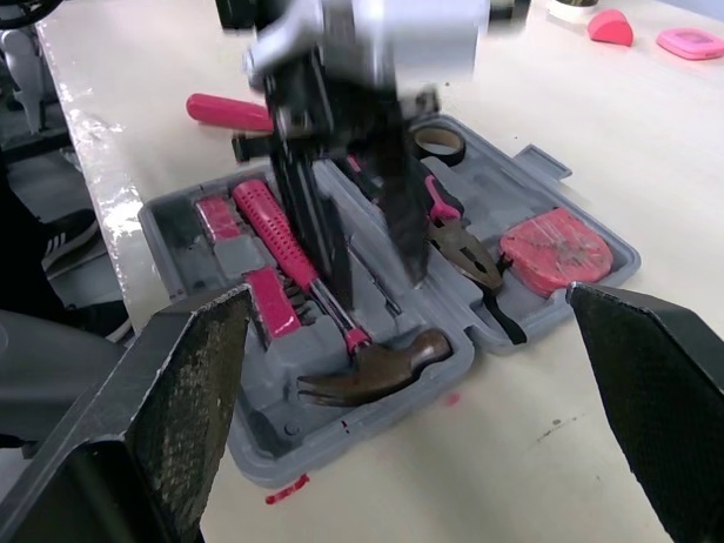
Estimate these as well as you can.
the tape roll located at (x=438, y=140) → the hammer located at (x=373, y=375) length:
22.0 centimeters
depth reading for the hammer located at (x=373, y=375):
21.1 centimeters
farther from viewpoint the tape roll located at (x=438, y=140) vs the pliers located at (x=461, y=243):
the tape roll
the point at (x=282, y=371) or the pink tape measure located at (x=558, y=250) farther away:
the pink tape measure located at (x=558, y=250)
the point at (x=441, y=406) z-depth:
22.4 centimeters
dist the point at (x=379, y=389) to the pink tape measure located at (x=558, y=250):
13.9 centimeters
